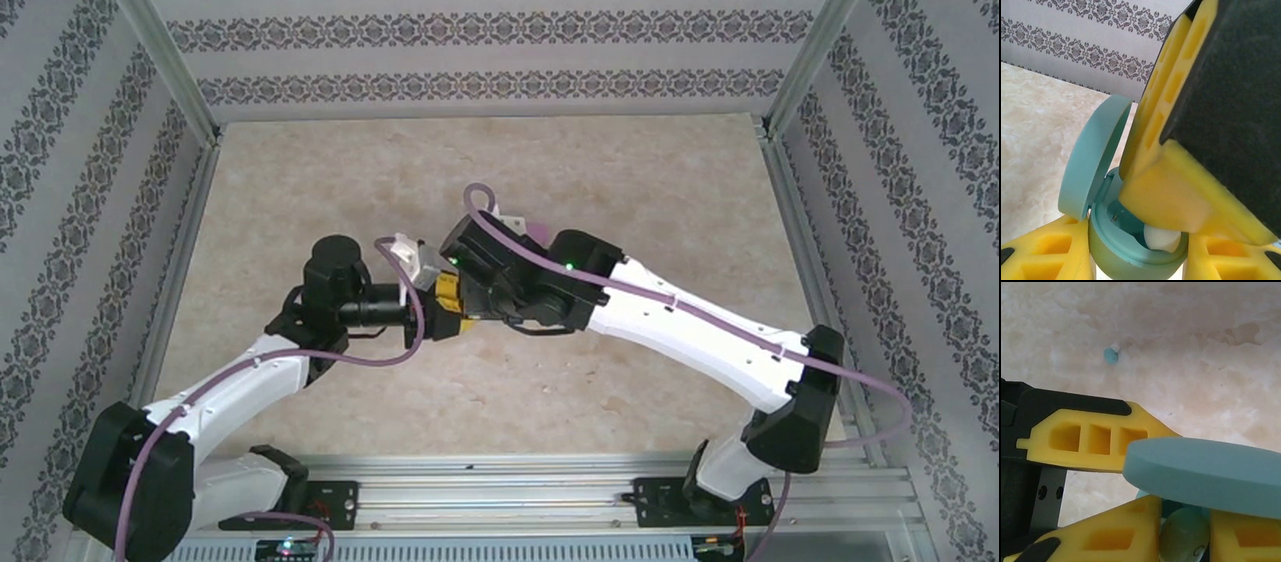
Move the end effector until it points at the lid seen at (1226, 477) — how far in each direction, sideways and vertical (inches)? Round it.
right: 0 inches, up: 1 inch
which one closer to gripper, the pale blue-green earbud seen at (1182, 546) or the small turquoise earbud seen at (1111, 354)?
the pale blue-green earbud
